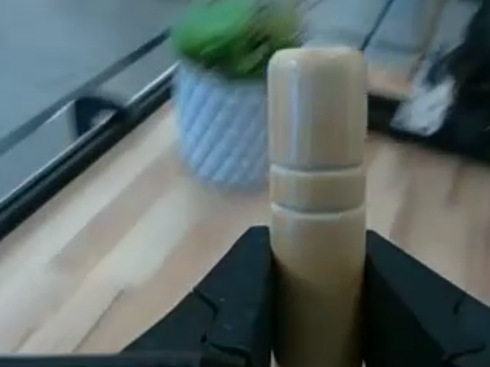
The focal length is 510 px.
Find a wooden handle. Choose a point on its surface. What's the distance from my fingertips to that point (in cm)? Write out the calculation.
Where the fingertips would meet: at (314, 251), depth ≈ 11.0 cm
Wooden handle: at (317, 81), depth ≈ 8.1 cm
Forward = object depth - fingertip depth = 8.1 - 11.0 = -2.9 cm
Right of the fingertips ≈ -0.2 cm
Down from the fingertips ≈ -3.2 cm
Total distance = sqrt(forward^2 + right^2 + down^2) = sqrt((-2.9)^2 + (-0.2)^2 + (-3.2)^2) = 4.3 cm
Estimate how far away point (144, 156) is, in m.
0.565
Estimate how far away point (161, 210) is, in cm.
50.0
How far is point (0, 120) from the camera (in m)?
2.064
